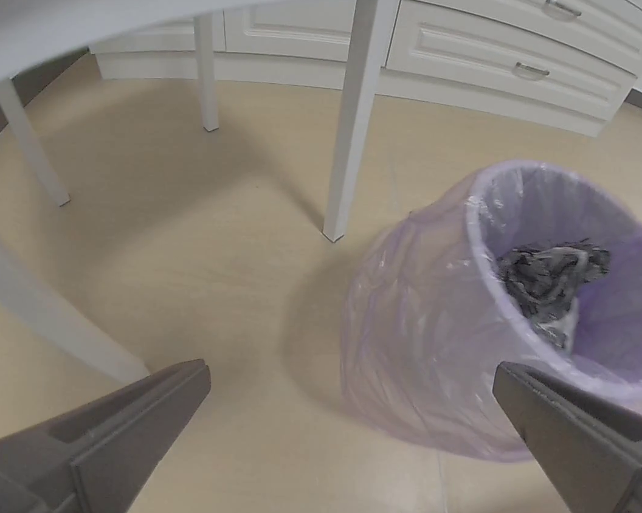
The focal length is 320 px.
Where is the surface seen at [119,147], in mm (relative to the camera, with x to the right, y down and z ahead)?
(-425, -213, 571)

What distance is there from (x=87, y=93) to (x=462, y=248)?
0.972 m

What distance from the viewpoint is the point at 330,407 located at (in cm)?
35.9

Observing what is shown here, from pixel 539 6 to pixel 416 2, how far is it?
0.306 m

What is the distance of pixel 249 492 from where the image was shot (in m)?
0.300

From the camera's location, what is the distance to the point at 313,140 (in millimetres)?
627

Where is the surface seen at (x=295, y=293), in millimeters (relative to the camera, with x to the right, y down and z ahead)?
(-35, 51, 437)

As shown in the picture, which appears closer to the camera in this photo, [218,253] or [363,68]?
[363,68]

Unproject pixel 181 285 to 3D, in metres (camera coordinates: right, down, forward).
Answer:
(-0.195, 0.044, 0.427)

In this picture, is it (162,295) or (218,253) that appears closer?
(162,295)

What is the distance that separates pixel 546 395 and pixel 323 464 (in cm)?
32.9

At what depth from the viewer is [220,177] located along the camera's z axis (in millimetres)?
547

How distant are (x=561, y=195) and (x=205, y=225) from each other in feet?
1.592

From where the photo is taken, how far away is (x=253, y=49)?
656 mm

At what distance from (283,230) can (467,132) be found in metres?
0.549

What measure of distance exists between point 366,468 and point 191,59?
90.6 cm

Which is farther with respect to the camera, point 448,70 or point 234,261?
point 448,70

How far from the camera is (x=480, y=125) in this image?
733mm

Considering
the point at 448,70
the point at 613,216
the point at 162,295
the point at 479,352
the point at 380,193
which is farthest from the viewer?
the point at 448,70

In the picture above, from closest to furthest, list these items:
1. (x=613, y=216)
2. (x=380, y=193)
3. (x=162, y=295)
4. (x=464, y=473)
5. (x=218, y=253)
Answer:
(x=613, y=216) → (x=464, y=473) → (x=162, y=295) → (x=218, y=253) → (x=380, y=193)

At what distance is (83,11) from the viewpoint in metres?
0.093

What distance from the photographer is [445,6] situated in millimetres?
535

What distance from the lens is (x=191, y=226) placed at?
0.483 m
